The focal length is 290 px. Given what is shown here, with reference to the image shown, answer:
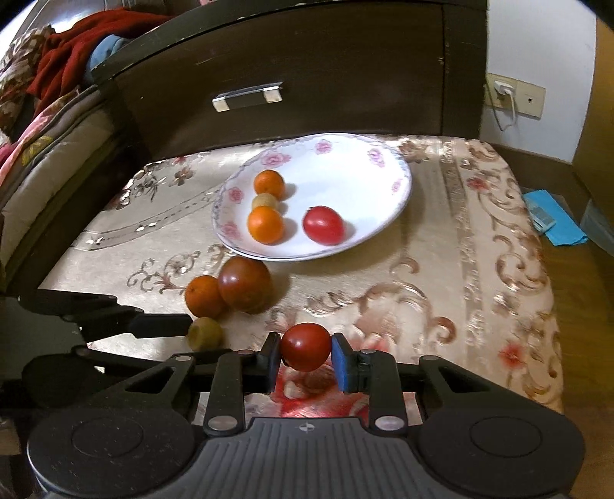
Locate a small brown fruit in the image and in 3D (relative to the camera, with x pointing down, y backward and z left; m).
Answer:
(205, 333), at (0.045, -0.194, 0.075)

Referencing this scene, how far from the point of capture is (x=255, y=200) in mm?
255

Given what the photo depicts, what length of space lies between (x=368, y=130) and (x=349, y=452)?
33.6 cm

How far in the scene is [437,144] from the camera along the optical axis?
281 millimetres

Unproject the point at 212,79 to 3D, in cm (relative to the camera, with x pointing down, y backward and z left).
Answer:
(-24.3, -28.6, 12.3)

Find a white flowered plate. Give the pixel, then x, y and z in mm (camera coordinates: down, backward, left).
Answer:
(392,207), at (-50, -215, -65)

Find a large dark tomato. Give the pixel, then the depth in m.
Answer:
(245, 284), 0.199 m

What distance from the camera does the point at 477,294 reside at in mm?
182

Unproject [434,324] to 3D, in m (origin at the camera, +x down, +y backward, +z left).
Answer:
(0.037, -0.178, -0.085)

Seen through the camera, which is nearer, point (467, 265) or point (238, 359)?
point (238, 359)

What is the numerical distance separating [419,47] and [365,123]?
0.117 meters

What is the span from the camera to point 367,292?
0.678ft

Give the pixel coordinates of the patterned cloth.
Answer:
(480, 250)

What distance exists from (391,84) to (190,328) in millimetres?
308

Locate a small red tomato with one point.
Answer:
(305,346)

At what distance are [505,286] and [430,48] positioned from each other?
0.242 m

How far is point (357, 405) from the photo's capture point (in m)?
0.160

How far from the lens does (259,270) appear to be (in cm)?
20.4

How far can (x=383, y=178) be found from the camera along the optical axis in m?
0.256

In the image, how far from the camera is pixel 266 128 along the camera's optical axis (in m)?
0.336

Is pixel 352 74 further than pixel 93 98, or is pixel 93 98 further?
pixel 93 98

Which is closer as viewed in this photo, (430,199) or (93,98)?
(430,199)

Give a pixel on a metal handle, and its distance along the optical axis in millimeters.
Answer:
(248, 96), 285 millimeters
